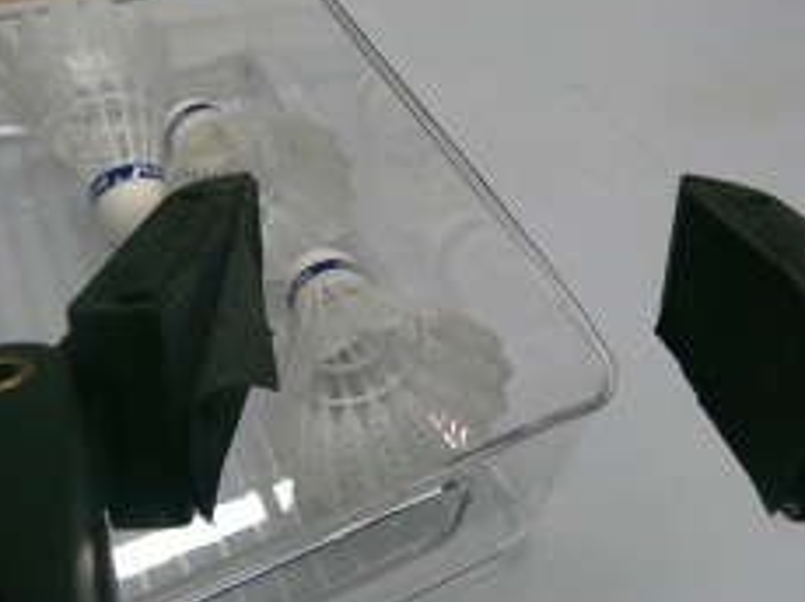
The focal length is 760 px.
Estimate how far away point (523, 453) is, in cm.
15.8
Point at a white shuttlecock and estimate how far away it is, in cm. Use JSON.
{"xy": [78, 68], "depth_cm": 25.0}
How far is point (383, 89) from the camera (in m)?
0.224
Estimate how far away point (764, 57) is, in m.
0.400
